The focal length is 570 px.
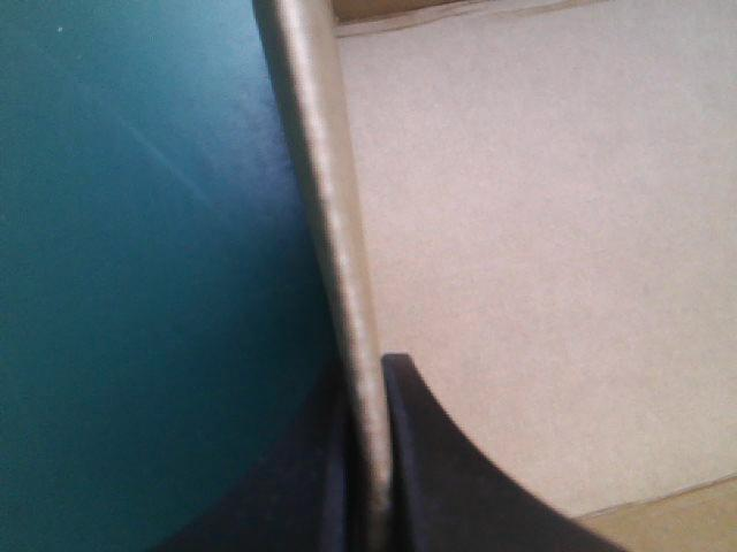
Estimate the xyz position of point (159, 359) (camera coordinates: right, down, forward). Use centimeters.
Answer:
(-6.6, 3.6, 18.5)

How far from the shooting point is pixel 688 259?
19.0 centimetres

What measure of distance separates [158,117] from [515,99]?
0.113 metres

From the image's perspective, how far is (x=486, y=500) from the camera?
0.222 ft

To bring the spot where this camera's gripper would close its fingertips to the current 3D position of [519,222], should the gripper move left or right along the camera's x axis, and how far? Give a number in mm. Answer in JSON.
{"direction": "right", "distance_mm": 49}

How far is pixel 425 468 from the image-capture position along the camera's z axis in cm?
7.6

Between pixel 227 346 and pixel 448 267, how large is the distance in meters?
0.077

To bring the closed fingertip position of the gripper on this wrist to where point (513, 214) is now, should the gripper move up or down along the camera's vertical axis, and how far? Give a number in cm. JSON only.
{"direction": "up", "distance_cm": 4.2}

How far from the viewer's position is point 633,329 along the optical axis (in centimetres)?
19.1

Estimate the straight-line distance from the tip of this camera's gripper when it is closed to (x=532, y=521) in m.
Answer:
0.060

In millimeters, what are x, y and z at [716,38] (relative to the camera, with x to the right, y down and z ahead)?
(112, -67, 183)

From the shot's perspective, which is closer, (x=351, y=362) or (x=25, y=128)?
(x=351, y=362)

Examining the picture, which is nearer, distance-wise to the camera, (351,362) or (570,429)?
(351,362)

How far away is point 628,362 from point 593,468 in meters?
0.037

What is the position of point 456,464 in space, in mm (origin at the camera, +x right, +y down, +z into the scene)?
(12, 29, 77)

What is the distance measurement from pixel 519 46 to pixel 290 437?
0.467 feet

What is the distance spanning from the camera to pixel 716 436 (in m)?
0.198

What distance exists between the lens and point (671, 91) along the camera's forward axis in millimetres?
183

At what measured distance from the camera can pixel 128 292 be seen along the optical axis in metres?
0.183

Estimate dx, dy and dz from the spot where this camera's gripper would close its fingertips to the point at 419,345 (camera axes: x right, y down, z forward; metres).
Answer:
(0.016, 0.000, 0.064)

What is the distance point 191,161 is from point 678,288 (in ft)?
0.542

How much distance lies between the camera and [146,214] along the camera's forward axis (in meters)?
0.183

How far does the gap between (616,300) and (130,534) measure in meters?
0.177

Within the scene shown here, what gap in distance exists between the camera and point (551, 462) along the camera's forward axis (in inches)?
7.51
